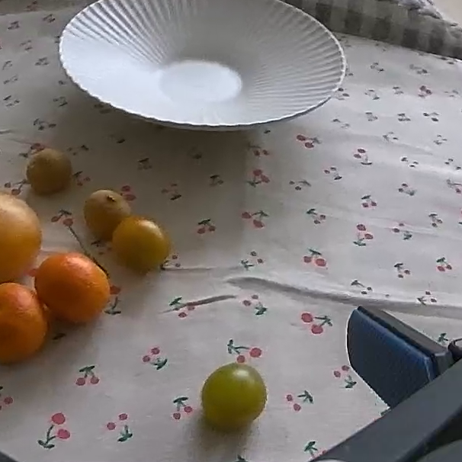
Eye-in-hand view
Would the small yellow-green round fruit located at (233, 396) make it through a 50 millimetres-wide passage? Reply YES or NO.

YES

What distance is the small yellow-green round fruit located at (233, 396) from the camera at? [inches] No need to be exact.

~9 inches

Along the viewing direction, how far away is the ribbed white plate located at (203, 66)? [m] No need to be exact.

~0.46 metres

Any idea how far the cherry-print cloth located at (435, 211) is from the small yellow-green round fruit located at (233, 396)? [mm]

~213 millimetres

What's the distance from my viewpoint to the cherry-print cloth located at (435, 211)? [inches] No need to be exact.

~14 inches

